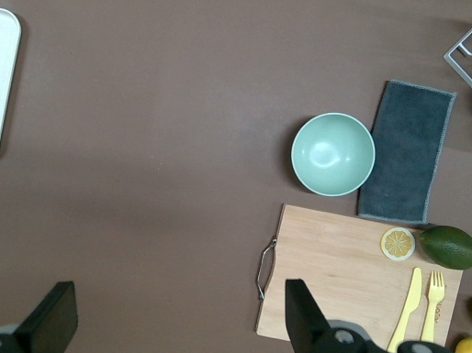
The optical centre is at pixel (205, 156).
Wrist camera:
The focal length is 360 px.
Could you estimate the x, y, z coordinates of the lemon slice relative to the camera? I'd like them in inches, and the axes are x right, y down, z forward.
(13.0, 5.8, 23.8)
